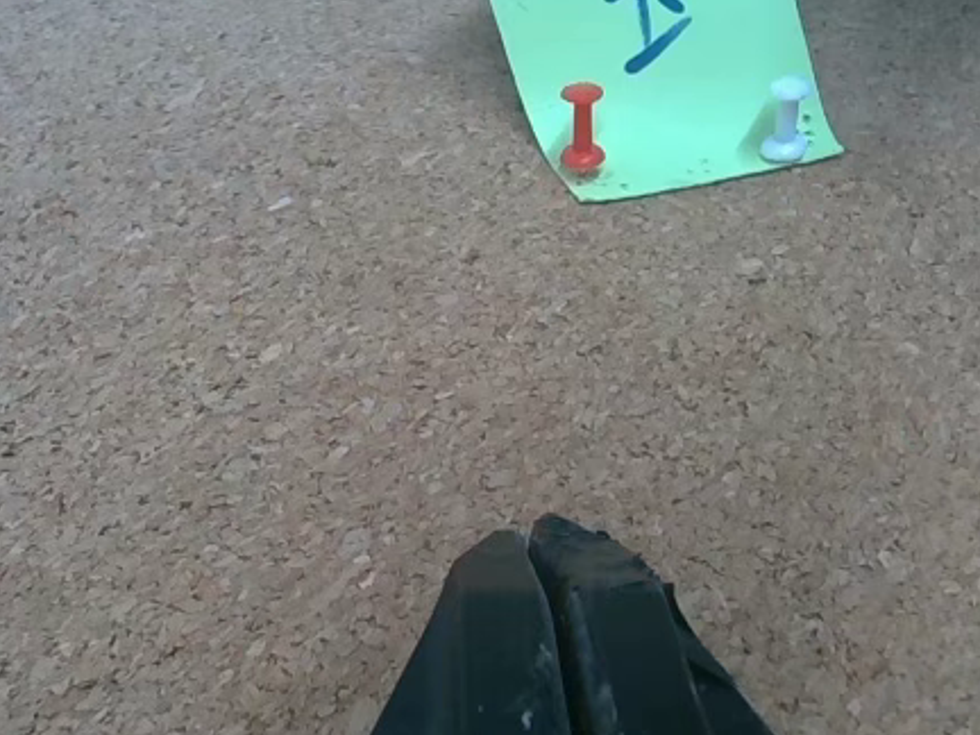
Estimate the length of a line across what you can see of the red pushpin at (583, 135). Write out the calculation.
Actual size ≈ 1.5 cm
Edges: (583, 82), (583, 175)
Size in the image = 175 - 82 = 93 px
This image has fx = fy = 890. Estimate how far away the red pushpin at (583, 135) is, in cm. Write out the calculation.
Depth = focal length · actual size / size in the image = 890 · 1.5 / 93 = 14.4 cm
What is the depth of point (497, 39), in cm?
18.3
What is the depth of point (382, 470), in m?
0.114
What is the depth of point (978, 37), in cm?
18.5
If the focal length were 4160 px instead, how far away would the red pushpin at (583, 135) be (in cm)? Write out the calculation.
Depth = focal length · actual size / size in the image = 4160 · 1.5 / 93 = 67.1 cm
